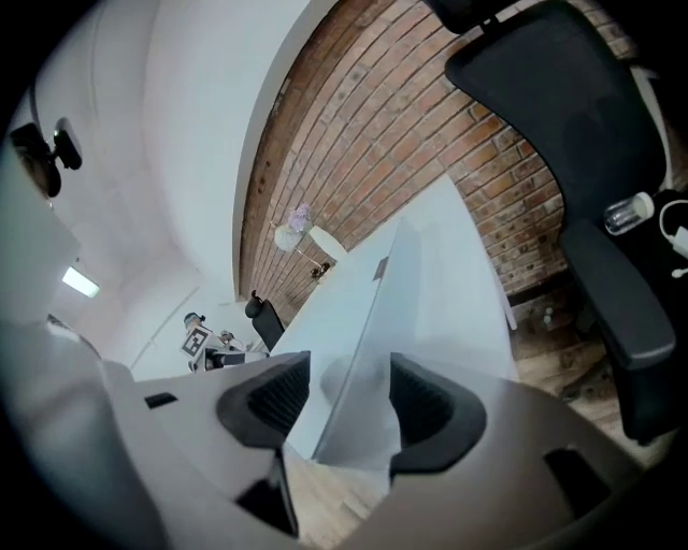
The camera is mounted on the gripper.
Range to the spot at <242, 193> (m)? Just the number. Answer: 0.796
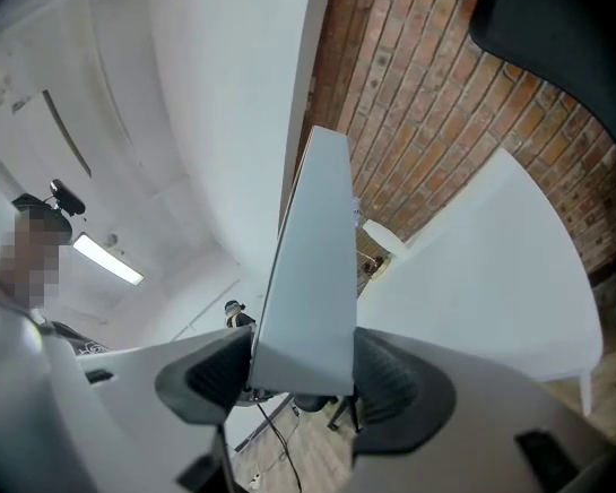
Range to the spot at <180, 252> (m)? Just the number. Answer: 2.843
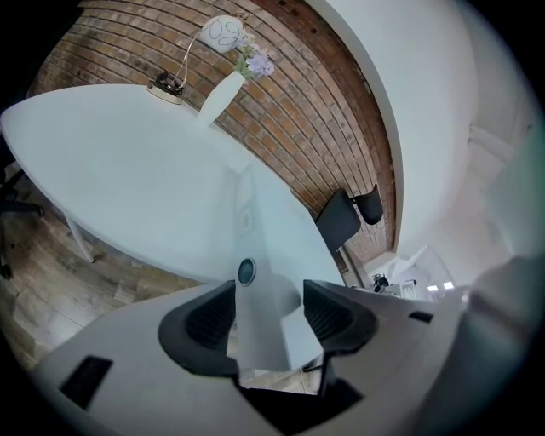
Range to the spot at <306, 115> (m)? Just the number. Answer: 0.510
